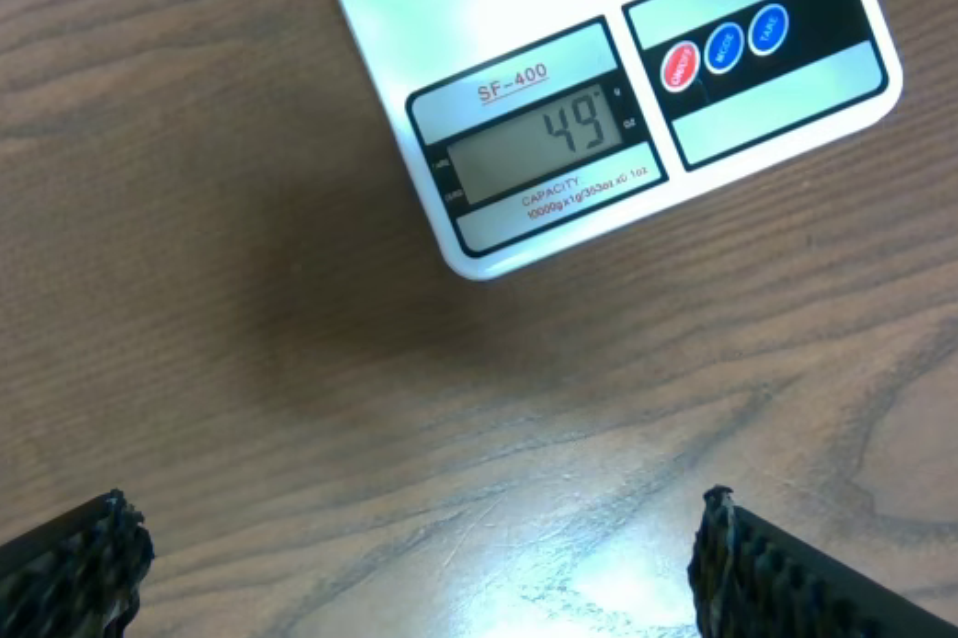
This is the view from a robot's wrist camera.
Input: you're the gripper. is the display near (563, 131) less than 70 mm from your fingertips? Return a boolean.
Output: false
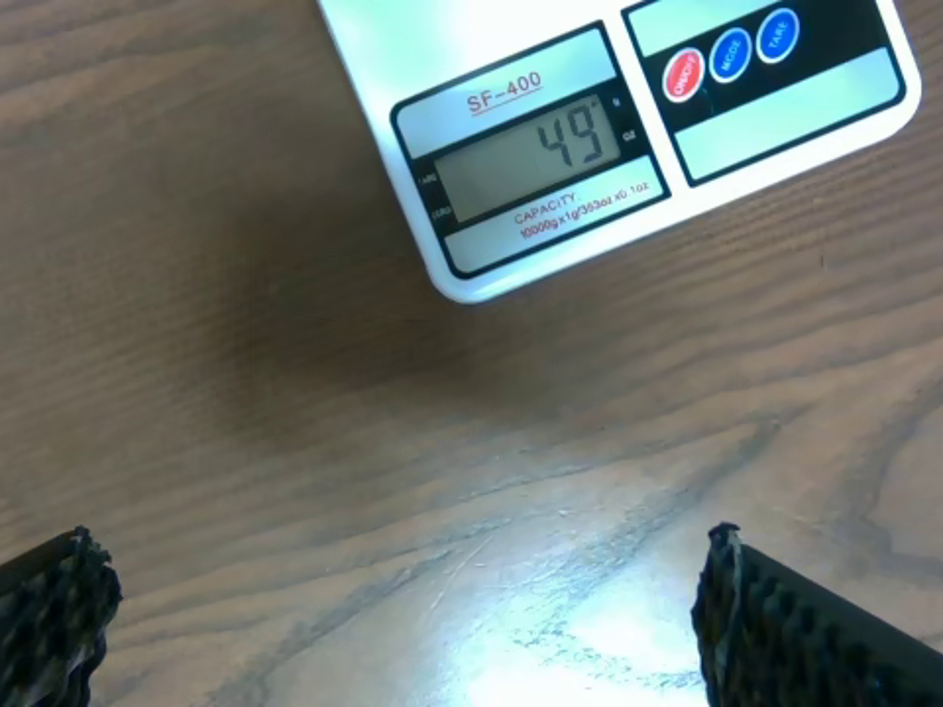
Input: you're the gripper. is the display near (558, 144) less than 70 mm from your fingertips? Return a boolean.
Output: false
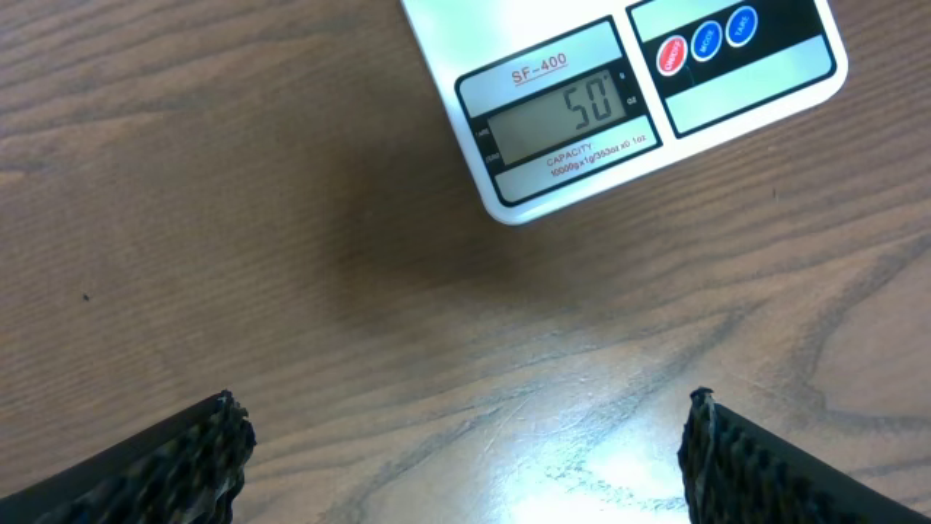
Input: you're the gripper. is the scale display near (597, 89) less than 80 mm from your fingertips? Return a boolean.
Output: false
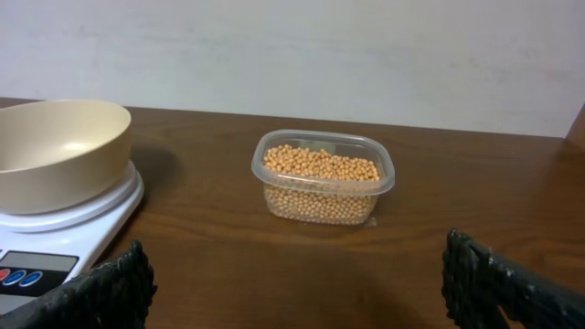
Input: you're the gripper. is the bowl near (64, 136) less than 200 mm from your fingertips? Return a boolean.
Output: false
